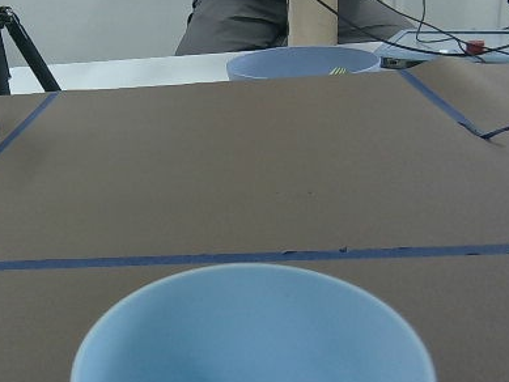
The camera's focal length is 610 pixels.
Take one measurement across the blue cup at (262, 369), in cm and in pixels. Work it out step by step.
Actual size ~ 8.1 cm
Edges: (72, 369), (433, 369)
Apparent size = 433 - 72 = 361 px
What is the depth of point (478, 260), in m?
0.314
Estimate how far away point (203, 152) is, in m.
0.499
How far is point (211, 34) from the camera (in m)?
1.485
